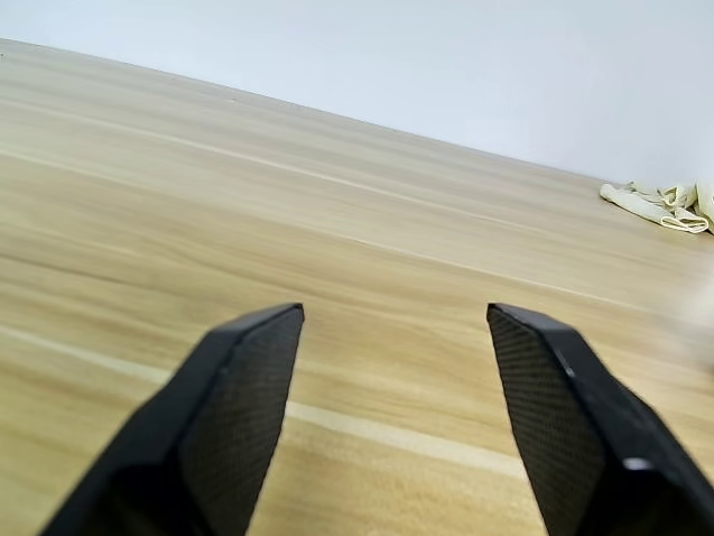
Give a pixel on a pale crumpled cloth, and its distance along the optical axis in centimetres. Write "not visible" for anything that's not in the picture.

(663, 205), 50.2 cm

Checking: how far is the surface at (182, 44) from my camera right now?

56.0 cm.

